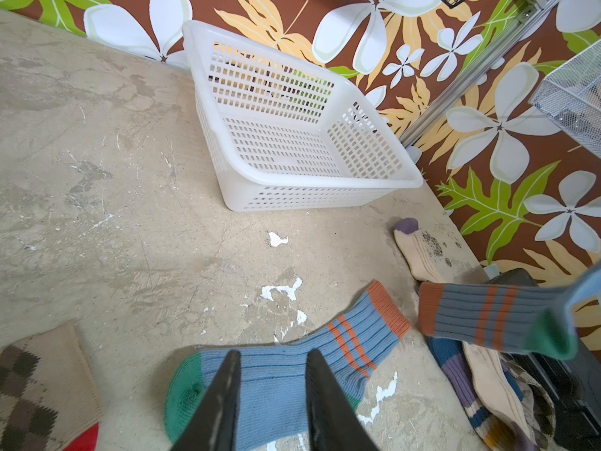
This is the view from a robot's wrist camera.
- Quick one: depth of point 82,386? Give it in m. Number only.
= 0.163
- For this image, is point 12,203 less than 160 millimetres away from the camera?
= No
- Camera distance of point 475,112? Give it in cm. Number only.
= 72.3
